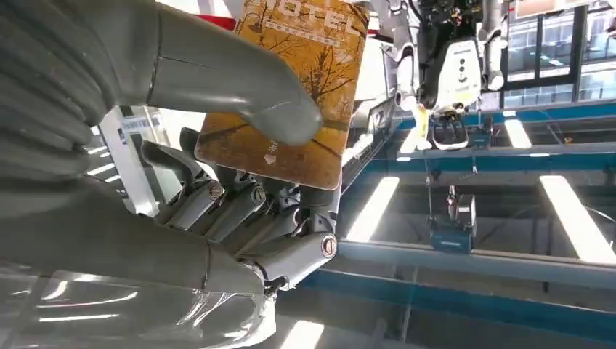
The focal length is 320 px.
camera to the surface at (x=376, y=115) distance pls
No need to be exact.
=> About 526 cm.
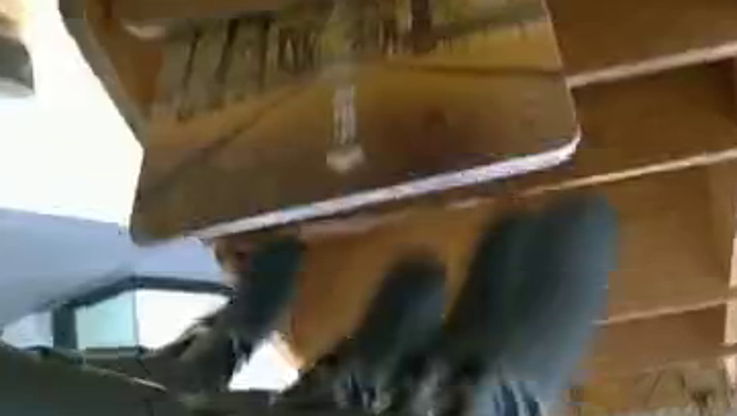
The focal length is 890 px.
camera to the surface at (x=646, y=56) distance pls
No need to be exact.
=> About 14 cm.
